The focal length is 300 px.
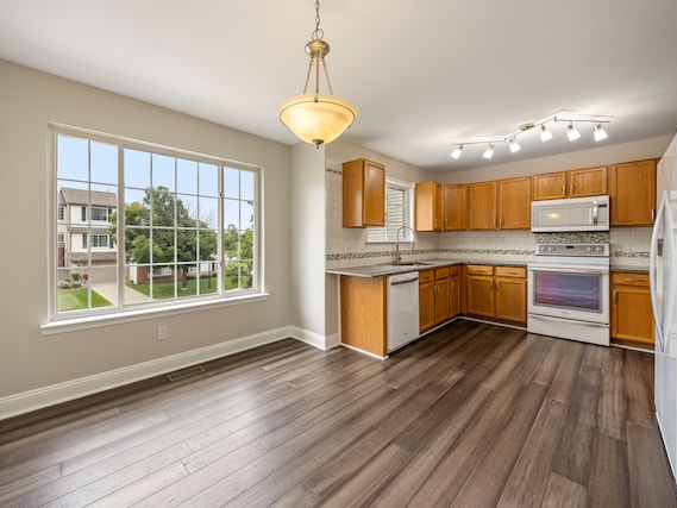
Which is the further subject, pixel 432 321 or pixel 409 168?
pixel 409 168

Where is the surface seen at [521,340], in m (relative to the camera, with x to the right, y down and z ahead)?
(2.31, 1.11, 4.01)

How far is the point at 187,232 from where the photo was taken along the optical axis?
3.14m

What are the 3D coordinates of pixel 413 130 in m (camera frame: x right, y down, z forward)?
(0.85, -1.43, 3.57)

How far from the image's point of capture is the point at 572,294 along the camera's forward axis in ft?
13.3

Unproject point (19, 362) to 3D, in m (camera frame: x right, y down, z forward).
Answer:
(-2.36, 0.80, 2.12)

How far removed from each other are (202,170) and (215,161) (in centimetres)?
19

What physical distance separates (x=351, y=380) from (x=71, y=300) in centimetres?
251

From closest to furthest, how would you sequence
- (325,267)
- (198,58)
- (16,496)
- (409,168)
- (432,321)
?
(16,496), (198,58), (325,267), (432,321), (409,168)

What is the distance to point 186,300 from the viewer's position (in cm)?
313

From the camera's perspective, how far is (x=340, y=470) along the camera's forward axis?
5.61ft

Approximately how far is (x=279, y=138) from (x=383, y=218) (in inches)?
65.5

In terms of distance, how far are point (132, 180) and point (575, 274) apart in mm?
5183

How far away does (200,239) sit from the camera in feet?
10.6

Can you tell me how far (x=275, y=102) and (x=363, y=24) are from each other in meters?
1.23

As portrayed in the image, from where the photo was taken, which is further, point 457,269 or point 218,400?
point 457,269

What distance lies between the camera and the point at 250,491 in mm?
1540

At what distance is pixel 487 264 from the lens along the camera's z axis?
4.81 meters

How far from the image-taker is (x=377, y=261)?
448cm

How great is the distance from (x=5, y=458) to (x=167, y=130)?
106 inches

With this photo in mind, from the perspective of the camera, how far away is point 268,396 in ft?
8.17

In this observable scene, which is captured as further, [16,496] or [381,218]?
[381,218]

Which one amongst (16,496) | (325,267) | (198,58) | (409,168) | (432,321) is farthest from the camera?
(409,168)
